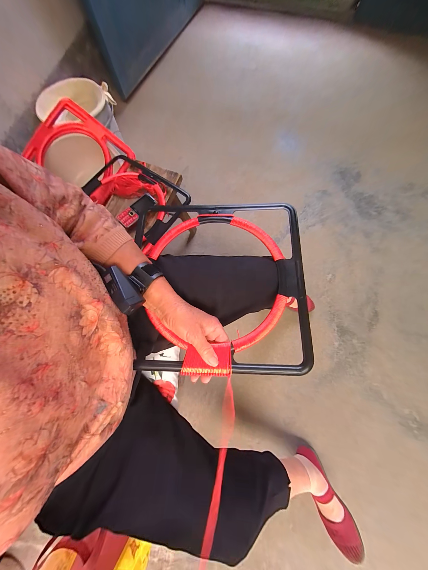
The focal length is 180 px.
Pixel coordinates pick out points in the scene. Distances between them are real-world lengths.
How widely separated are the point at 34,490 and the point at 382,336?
42.97 inches

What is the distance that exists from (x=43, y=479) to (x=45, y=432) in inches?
1.74

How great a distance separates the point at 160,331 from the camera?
0.32 m

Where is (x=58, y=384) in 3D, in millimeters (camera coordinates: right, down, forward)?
(-154, 99, 182)

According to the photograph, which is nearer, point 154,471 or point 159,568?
point 154,471

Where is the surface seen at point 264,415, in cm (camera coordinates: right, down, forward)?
(19.9, 51.6, 72.1)

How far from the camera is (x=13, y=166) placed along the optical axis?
20.5cm

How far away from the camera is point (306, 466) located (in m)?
0.61

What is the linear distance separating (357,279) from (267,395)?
26.54 inches

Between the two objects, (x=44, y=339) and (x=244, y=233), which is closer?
(x=44, y=339)

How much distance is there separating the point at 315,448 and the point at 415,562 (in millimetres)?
433

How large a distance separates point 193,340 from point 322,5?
2.39 metres

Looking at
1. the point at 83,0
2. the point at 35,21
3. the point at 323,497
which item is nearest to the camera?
the point at 323,497

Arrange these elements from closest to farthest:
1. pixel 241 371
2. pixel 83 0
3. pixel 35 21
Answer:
pixel 241 371
pixel 35 21
pixel 83 0

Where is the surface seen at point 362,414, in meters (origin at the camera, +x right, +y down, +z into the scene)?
(0.582, 0.508, 0.718)

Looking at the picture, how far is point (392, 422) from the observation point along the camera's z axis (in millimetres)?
714

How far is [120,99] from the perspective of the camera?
4.346 ft

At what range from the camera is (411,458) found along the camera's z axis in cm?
68.6

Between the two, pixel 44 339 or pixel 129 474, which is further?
pixel 129 474

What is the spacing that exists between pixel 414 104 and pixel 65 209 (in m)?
1.86

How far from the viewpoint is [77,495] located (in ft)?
0.92

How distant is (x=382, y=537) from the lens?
62.9cm

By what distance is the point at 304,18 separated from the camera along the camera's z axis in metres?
1.41
